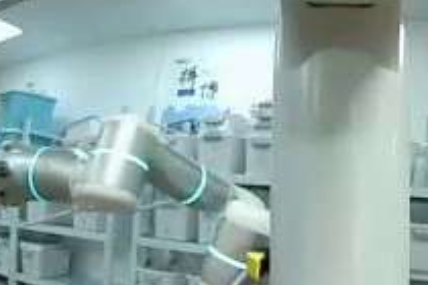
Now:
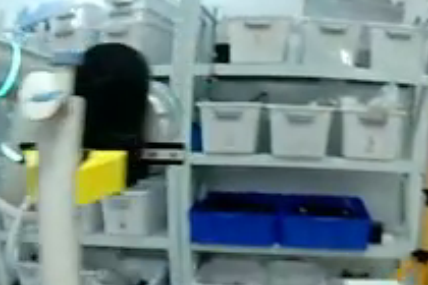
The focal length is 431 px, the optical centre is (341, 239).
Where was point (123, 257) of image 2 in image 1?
out of view
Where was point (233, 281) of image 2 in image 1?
out of view
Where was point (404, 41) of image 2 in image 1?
out of view
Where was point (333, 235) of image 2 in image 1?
out of view
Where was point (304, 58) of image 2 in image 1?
out of view
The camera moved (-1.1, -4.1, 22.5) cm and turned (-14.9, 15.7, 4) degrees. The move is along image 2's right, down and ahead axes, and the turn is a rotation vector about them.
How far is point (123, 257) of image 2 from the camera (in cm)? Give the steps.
Same point in image 1: out of view, so can't triangulate
Estimated depth ≈ 220.5 cm
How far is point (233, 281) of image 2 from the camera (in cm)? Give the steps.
Same point in image 1: out of view, so can't triangulate
Estimated depth ≈ 219.4 cm
